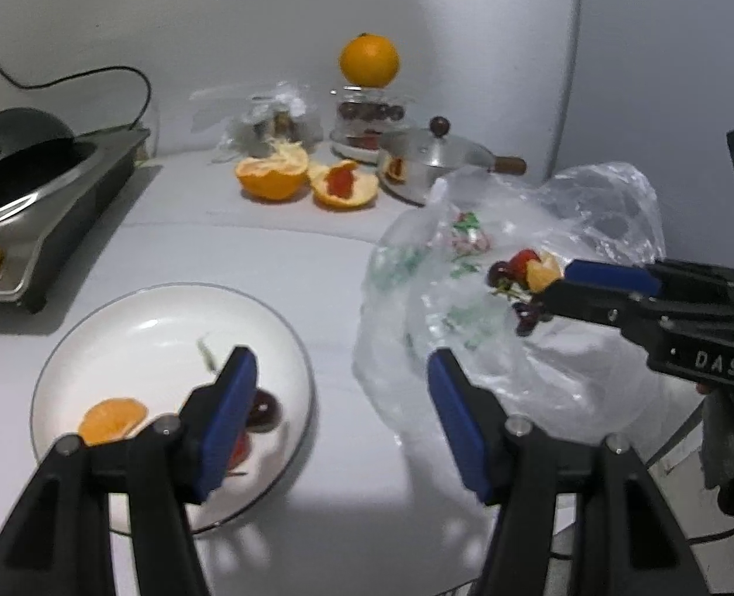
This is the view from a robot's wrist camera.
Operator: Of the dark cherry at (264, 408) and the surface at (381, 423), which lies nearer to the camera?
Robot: dark cherry at (264, 408)
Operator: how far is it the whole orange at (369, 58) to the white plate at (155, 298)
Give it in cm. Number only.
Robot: 44.6
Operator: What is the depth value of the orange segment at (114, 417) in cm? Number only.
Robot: 16.3
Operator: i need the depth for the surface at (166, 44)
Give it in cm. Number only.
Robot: 43.5
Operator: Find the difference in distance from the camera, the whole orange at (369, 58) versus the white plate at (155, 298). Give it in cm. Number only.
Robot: 21.2
